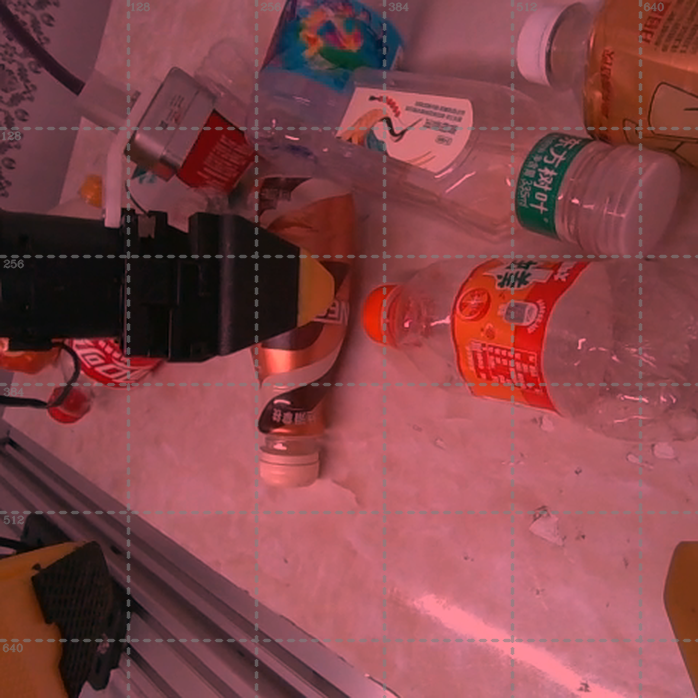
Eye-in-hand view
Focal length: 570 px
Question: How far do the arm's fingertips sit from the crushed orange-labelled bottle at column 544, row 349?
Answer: My estimate: 0.117 m.

